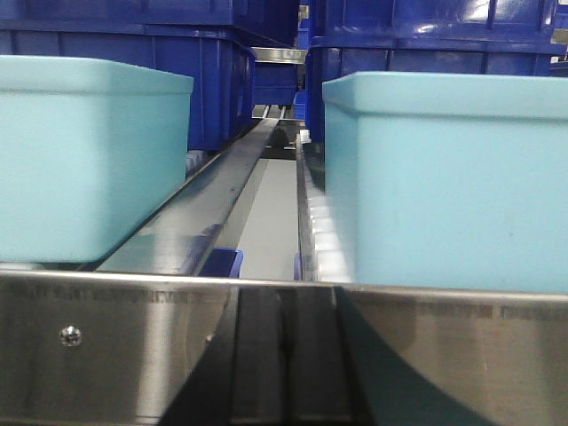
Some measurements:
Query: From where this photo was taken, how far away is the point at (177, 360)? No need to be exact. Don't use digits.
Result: Twenty centimetres.
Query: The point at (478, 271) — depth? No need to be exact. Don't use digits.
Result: Twenty-one centimetres.
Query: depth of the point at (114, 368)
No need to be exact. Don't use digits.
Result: Nineteen centimetres.
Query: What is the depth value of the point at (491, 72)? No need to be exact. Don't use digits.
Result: Sixty-one centimetres.
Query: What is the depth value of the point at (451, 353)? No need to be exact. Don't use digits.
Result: Twenty-one centimetres.
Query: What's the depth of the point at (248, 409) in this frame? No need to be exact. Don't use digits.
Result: Seven centimetres.
